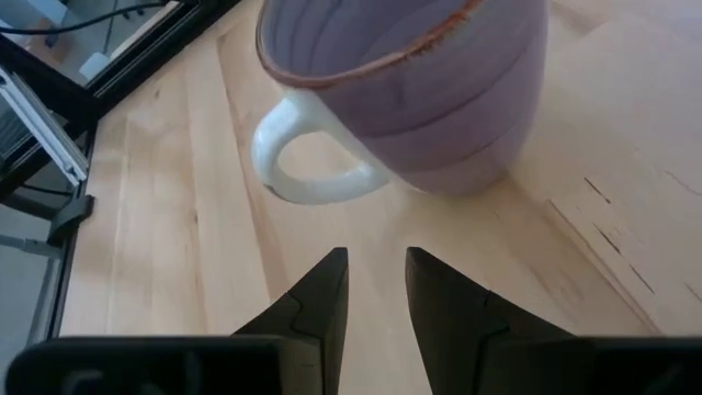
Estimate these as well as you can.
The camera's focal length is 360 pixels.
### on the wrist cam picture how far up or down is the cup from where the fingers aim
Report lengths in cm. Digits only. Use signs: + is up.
+5.4

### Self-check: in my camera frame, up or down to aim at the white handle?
up

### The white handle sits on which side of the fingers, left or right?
left

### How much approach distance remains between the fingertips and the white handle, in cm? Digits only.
2.1

